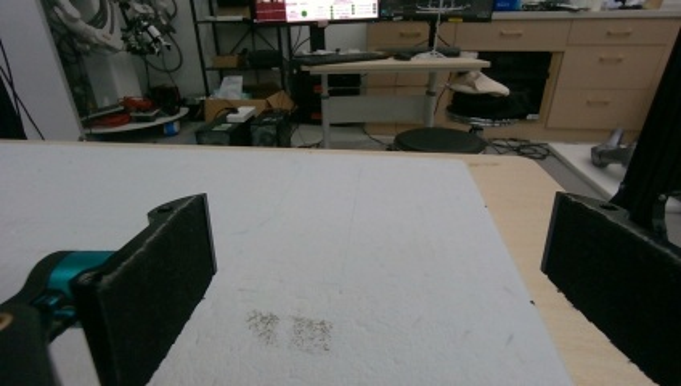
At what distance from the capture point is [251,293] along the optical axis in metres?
0.23

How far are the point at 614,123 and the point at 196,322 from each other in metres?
3.17

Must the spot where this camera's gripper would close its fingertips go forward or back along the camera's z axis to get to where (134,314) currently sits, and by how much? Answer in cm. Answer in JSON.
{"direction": "back", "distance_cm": 5.3}

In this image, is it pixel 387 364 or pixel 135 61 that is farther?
pixel 135 61

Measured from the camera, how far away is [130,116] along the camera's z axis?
2.74 meters

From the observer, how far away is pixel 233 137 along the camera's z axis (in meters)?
1.68

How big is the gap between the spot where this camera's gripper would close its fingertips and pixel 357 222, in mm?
195

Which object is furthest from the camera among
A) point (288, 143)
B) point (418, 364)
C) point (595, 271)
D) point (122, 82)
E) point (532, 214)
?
point (122, 82)

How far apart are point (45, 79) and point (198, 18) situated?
1313 mm

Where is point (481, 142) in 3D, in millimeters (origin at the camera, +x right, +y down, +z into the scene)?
(495, -176, 1231)

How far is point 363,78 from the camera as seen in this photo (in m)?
2.58

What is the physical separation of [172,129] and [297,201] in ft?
9.56

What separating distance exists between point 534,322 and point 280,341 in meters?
0.15

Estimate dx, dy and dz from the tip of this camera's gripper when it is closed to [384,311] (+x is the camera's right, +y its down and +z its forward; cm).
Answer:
(1.8, 6.6, 10.0)

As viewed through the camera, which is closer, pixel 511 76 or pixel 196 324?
pixel 196 324

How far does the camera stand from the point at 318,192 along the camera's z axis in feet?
1.18

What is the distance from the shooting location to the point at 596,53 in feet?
7.70

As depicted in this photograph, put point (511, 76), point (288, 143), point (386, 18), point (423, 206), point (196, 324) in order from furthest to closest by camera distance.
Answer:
point (511, 76), point (288, 143), point (386, 18), point (423, 206), point (196, 324)

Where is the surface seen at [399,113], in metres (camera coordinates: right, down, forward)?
(0.341, -0.460, 2.044)

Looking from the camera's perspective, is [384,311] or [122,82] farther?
[122,82]

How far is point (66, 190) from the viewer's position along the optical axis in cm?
37.3

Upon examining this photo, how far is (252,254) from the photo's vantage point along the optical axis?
266 millimetres

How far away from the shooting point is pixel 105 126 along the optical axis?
2.57 meters

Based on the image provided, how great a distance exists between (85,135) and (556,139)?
3.48 m

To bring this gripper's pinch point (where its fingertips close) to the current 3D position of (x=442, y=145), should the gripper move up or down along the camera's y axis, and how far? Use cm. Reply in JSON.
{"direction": "up", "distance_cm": 16.7}

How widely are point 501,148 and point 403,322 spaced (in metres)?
2.59

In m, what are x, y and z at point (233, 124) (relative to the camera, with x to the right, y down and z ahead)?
(-0.528, -0.332, 1.719)
